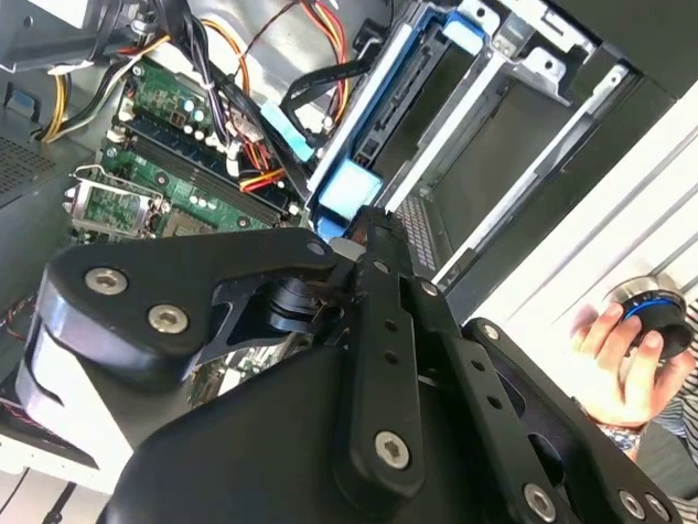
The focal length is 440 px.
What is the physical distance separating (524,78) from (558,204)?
76 millimetres

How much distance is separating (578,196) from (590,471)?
138mm

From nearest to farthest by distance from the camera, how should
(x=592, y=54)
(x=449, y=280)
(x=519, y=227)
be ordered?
(x=592, y=54)
(x=519, y=227)
(x=449, y=280)

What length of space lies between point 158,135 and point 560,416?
1.049ft

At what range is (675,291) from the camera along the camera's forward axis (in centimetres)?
40.6

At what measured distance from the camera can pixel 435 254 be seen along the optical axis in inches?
11.08

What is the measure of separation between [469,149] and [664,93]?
0.174 m

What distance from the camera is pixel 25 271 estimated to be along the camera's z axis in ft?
1.155

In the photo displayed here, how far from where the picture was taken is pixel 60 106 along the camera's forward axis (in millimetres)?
314

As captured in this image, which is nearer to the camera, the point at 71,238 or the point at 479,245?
the point at 479,245

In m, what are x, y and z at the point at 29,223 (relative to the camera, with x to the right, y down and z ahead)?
(-0.232, -0.028, 0.313)

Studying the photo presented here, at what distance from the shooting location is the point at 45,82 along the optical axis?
0.335 metres

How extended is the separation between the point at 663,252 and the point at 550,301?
0.107m

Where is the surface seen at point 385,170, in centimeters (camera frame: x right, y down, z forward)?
(1.8, -4.4, 21.1)

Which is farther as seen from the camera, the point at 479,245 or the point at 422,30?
the point at 479,245

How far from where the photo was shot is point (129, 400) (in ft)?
0.213

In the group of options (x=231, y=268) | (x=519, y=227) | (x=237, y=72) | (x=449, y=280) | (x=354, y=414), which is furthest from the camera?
(x=237, y=72)

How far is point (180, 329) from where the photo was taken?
70mm

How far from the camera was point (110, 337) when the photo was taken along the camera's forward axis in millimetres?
63

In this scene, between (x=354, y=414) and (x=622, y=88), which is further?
(x=622, y=88)

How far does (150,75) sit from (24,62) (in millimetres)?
129

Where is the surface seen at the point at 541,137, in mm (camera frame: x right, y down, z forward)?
(102, -66, 231)

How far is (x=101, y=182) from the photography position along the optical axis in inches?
13.74
